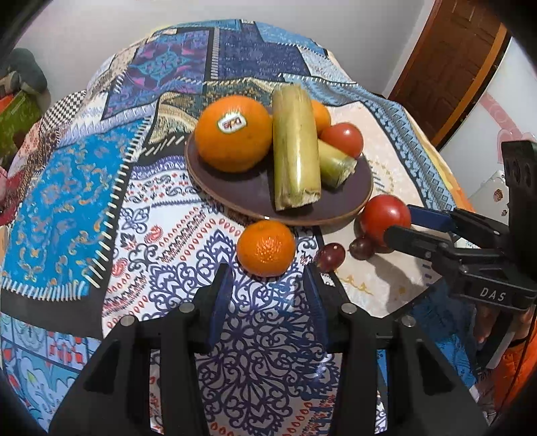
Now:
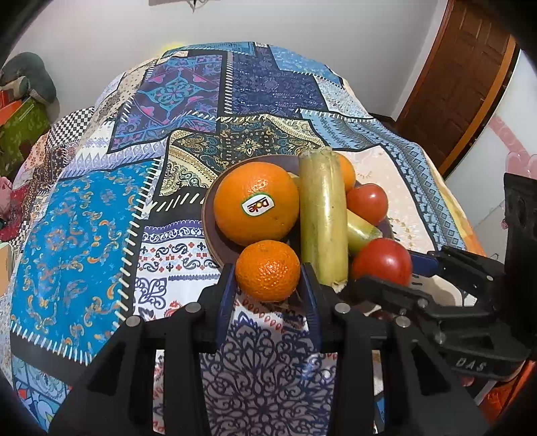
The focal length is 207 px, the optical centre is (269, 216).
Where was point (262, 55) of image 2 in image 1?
[248, 30]
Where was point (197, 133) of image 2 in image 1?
[185, 94]
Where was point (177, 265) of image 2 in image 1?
[160, 193]
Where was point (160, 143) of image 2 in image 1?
[150, 105]
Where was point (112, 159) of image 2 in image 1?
[106, 124]
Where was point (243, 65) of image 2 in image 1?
[229, 39]
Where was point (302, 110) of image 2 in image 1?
[285, 74]
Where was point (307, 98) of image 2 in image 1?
[291, 65]
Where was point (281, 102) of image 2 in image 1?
[264, 68]
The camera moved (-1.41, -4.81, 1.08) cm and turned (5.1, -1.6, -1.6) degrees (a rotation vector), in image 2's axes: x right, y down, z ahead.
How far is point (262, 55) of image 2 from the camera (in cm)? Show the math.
Same point in image 1: (248, 30)
Lens distortion: too large to triangulate
Depth by eye ≈ 43.0 cm
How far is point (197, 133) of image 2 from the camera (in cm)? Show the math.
Same point in image 1: (185, 94)
Lens distortion: too large to triangulate
Depth by eye ≈ 26.9 cm
